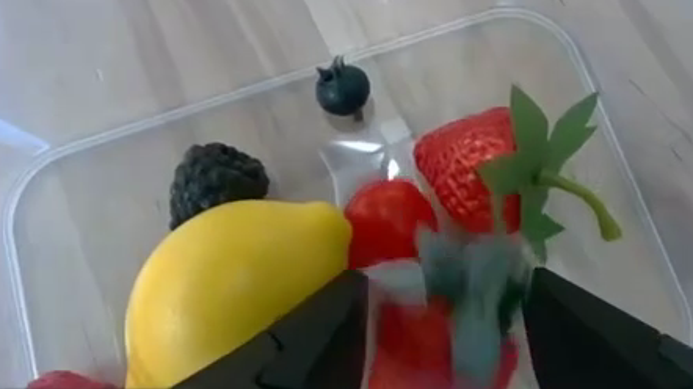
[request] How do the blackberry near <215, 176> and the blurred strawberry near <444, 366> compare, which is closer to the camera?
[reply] Comparing the blackberry near <215, 176> and the blurred strawberry near <444, 366>, the smaller distance from the camera belongs to the blurred strawberry.
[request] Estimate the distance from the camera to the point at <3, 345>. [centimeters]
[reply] The distance between the lens and the point at <3, 345> is 14.3 cm.
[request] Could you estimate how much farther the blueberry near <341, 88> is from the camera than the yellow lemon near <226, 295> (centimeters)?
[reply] With the yellow lemon near <226, 295> set to zero depth, the blueberry near <341, 88> sits at 3.3 cm.
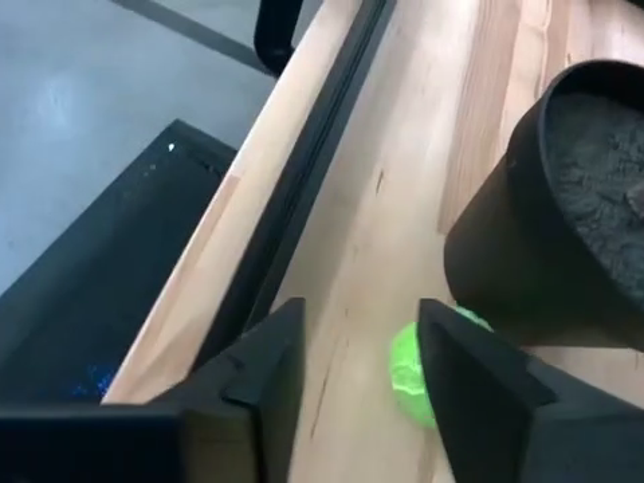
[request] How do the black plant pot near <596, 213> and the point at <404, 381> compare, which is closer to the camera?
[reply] Comparing the black plant pot near <596, 213> and the point at <404, 381>, the smaller distance from the camera belongs to the black plant pot near <596, 213>.
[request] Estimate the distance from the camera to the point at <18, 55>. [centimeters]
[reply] The distance between the lens and the point at <18, 55> is 107.8 cm.
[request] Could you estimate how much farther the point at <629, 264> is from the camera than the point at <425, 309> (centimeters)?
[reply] With the point at <425, 309> set to zero depth, the point at <629, 264> sits at 5.0 cm.
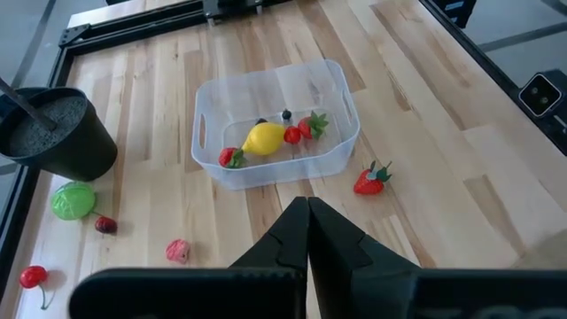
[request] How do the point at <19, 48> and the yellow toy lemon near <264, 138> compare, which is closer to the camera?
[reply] Comparing the point at <19, 48> and the yellow toy lemon near <264, 138>, the smaller distance from the camera belongs to the yellow toy lemon near <264, 138>.
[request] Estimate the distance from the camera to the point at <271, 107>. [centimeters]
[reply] The distance between the lens and the point at <271, 107> is 44.5 cm.
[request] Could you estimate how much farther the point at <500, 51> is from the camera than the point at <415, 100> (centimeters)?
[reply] With the point at <415, 100> set to zero depth, the point at <500, 51> sits at 100.3 cm.
